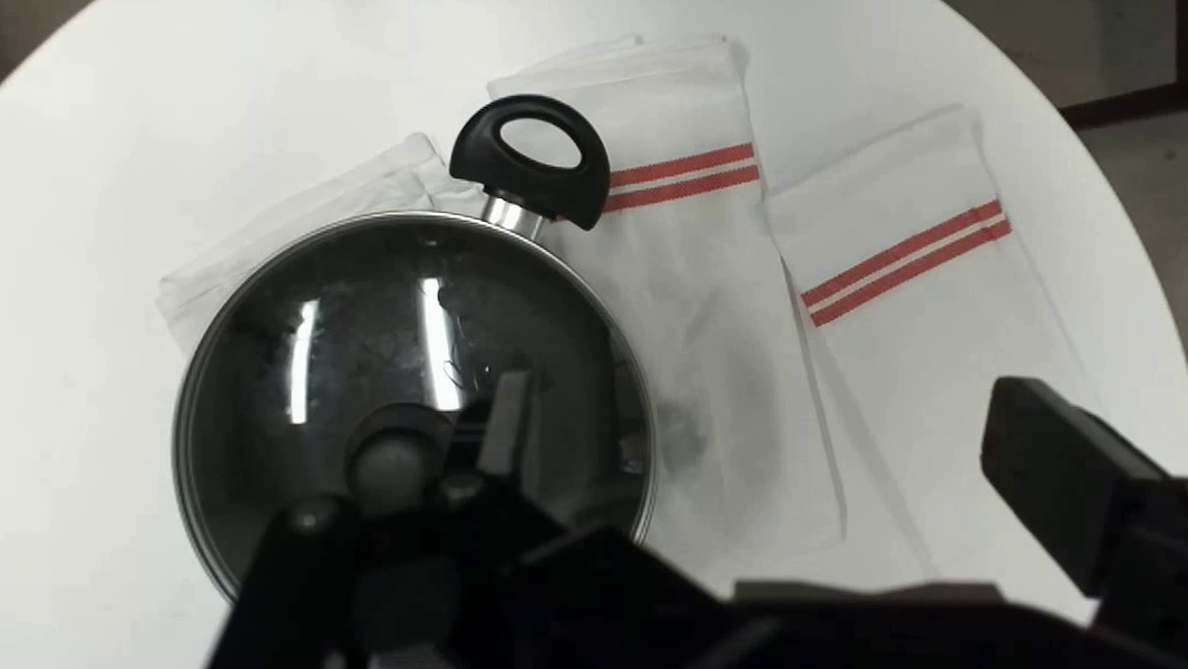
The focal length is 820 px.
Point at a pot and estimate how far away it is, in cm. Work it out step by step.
Location: (418, 301)
Edge pixels: (187, 374), (608, 313)
Span in the image = √((608 - 187)² + (374 - 313)²) = 425 px
True span ≈ 21.7 cm
Depth = focal length × true span / span in the image = 820 × 21.7 / 425 = 41.9 cm
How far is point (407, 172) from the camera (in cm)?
50.8
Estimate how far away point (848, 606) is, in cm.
9.6
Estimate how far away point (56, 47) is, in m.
0.503
